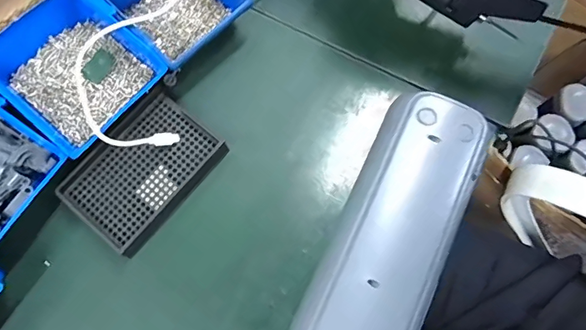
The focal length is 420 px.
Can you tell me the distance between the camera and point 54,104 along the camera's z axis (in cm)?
39.9

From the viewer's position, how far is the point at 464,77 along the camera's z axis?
43.8 cm

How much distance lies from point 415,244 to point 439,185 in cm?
4.7

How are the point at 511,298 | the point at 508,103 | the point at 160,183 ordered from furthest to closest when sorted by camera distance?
the point at 511,298 > the point at 508,103 > the point at 160,183

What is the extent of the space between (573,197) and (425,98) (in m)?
0.277

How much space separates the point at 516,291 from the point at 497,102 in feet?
0.714

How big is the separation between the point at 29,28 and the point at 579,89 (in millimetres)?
973

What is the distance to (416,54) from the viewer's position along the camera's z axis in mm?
444

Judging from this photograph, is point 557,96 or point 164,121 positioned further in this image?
point 557,96

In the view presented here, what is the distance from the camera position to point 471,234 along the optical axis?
0.553 m

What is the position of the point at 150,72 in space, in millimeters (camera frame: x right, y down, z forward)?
(-138, -88, 407)

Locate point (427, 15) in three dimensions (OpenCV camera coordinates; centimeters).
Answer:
(14.2, -15.8, 45.9)

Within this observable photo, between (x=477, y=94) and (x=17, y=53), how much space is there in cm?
45.3

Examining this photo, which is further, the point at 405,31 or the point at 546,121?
the point at 546,121

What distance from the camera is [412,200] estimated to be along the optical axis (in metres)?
0.313

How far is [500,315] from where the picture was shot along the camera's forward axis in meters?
0.467

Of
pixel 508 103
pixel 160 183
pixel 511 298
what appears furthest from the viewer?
pixel 511 298

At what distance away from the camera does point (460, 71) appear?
0.439 metres

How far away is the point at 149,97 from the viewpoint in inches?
16.12

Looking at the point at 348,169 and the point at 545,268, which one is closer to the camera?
the point at 348,169

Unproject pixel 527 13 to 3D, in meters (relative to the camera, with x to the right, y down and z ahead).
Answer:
(0.197, -0.127, 0.366)

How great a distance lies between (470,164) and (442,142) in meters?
0.028

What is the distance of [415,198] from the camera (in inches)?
12.31
